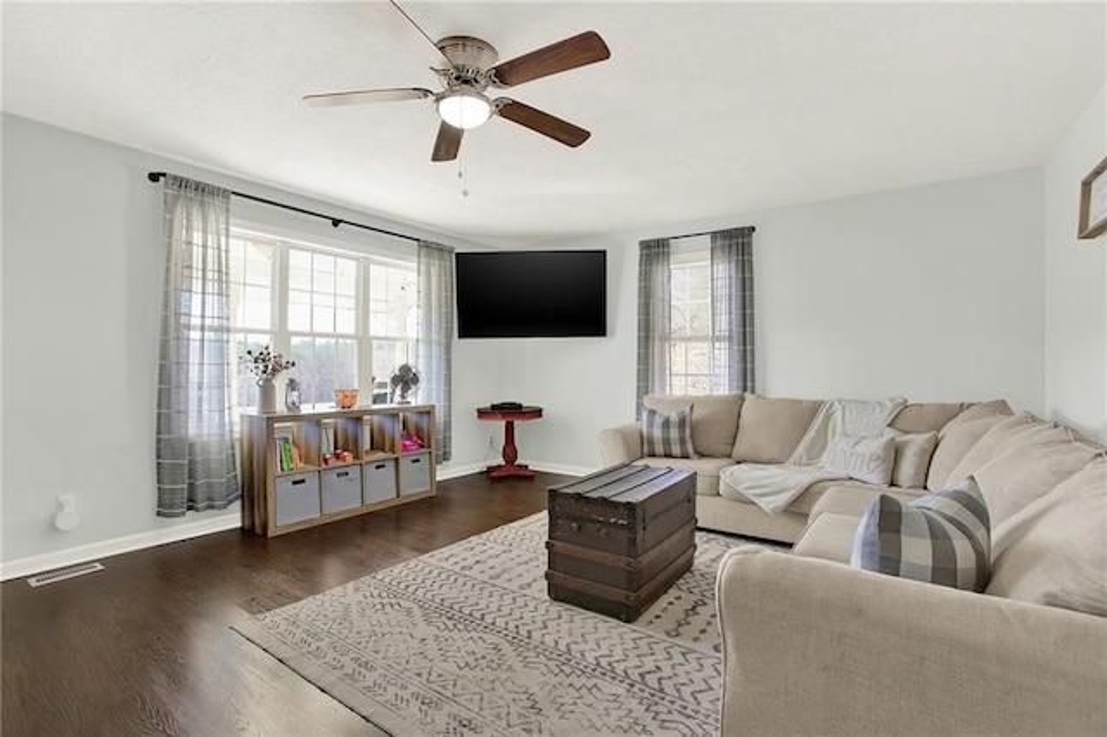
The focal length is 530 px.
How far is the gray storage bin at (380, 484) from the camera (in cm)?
423.6
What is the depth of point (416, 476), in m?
4.535
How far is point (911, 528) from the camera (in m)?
1.221
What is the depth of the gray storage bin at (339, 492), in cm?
394.9
